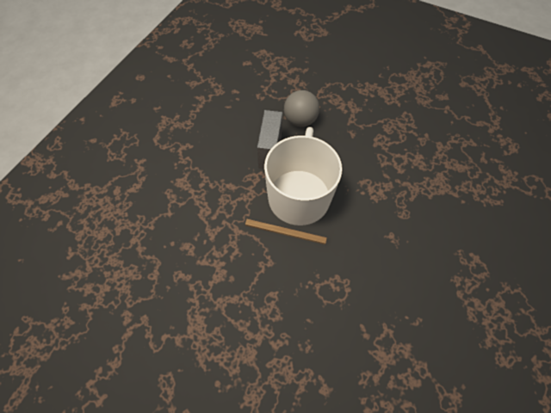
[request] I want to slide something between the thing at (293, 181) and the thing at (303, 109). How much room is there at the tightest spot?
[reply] About 35 millimetres
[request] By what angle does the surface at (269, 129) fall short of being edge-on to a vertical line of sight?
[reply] About 90°
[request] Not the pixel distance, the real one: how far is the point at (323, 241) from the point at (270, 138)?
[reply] About 163 millimetres
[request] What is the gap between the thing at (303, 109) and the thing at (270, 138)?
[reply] About 16 millimetres
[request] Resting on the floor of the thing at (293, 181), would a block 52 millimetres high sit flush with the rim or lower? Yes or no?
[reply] Yes
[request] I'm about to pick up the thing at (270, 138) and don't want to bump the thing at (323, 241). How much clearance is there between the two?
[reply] About 90 millimetres
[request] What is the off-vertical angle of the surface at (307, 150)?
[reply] About 2°
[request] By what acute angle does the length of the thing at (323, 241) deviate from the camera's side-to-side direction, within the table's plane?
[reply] About 14°
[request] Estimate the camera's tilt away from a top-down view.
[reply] About 28°
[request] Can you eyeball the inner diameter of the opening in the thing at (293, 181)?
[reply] About 95 millimetres
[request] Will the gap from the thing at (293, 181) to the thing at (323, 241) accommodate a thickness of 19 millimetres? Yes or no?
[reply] No
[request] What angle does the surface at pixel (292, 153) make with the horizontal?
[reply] About 87°
